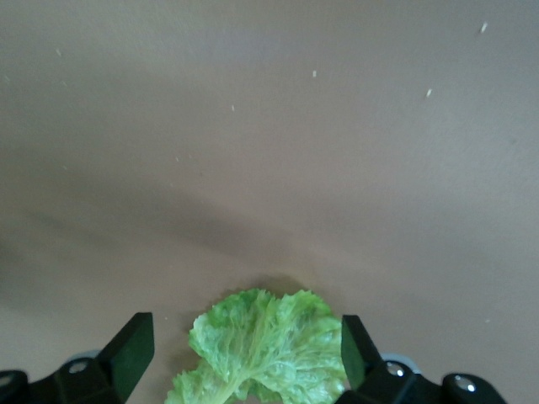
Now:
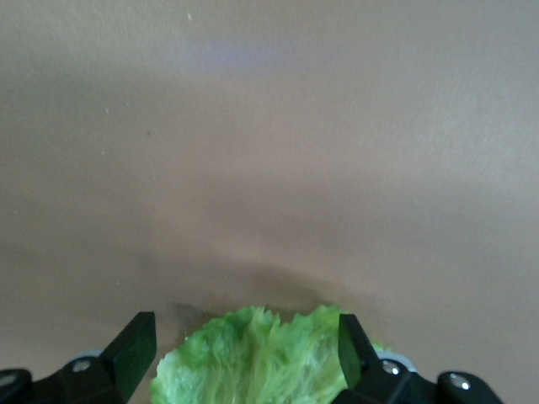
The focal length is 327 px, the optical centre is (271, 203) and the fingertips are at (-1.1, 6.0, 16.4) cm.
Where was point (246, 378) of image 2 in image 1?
[250, 335]
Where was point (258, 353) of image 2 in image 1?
[260, 319]
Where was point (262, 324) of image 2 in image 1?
[263, 300]
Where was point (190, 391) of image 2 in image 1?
[213, 341]
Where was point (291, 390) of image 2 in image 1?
[279, 344]
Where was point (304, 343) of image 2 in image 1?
[289, 314]
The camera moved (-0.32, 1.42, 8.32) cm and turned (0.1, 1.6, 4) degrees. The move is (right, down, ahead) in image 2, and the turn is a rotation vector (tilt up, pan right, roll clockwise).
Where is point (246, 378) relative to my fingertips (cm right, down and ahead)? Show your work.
Same point in image 1: (250, 335)
Lens distortion: small
With the camera's turn undone = (250, 335) rotated by (-0.1, -1.6, -4) degrees = (250, 337)
Disparity in y = 337 - 378 = -41 px
Pixels from centre = 337 - 203 = 134 px
Depth = (focal length * move down - pixels from centre * move ahead) / disparity = (327 * 1.42 - 134 * 8.32) / (-41) = (464.34 - 1114.88) / (-41) = -650.54 / (-41) = 15.9 cm
Right of the camera = (x - centre x) * depth / focal length = (246 - 271) * 15.9 / 327 = -1.2 cm
Down from the camera = (y - centre y) * depth / focal length = (378 - 203) * 15.9 / 327 = 8.5 cm
From the fingertips = (right, down, depth) - fingertips = (-1.2, 8.5, 15.9) - (-1.1, 6.0, 16.4) = (-0.1, 2.5, -0.5) cm
Between the fingers? no
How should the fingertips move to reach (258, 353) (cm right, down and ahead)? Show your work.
Same point in image 1: (260, 319)
Lens distortion: small
With the camera's turn undone = (260, 319) rotated by (-0.1, -1.6, -4) degrees = (259, 321)
Disparity in y = 321 - 353 = -32 px
Pixels from centre = 321 - 203 = 118 px
Depth = (focal length * move down - pixels from centre * move ahead) / disparity = (327 * 1.42 - 118 * 8.32) / (-32) = (464.34 - 981.76) / (-32) = -517.42 / (-32) = 16.2 cm
Right of the camera = (x - centre x) * depth / focal length = (258 - 271) * 16.2 / 327 = -0.6 cm
Down from the camera = (y - centre y) * depth / focal length = (353 - 203) * 16.2 / 327 = 7.4 cm
From the fingertips = (right, down, depth) - fingertips = (-0.6, 7.4, 16.2) - (-1.1, 6.0, 16.4) = (0.5, 1.4, -0.2) cm
Between the fingers? maybe
